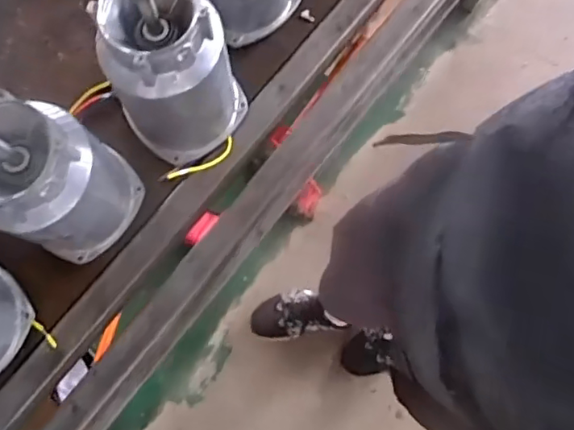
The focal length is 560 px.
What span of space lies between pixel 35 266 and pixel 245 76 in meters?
0.350

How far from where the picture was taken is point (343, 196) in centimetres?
149.8

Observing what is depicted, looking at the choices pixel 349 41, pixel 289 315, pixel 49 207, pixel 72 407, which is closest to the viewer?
pixel 49 207

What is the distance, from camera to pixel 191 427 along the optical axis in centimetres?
139.2

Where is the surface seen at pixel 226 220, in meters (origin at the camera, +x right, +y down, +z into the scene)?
(-0.072, 0.006, 0.662)

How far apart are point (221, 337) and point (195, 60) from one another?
1.047 metres

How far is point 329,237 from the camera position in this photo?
1.475 metres

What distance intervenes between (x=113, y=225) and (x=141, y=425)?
0.948 m

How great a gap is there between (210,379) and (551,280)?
3.970 ft

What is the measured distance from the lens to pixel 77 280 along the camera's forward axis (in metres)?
0.638

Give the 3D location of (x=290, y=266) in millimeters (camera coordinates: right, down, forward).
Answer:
(7, 131, 1479)

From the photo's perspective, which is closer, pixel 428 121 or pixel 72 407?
pixel 72 407

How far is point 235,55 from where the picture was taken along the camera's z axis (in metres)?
0.720

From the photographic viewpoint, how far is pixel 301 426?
1437 mm

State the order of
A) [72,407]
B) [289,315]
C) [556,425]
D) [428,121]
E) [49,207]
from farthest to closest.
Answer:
1. [428,121]
2. [289,315]
3. [72,407]
4. [49,207]
5. [556,425]

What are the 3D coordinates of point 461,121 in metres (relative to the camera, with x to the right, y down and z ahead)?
(0.489, -0.267, 1.611)

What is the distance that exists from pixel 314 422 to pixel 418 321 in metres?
1.041

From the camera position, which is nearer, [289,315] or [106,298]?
[106,298]

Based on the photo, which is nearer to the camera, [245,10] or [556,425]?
[556,425]

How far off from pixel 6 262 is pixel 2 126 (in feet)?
0.743

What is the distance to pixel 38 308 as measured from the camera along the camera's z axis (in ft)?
2.058

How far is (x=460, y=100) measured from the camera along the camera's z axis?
63.76 inches

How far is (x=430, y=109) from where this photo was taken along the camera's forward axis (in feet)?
5.267
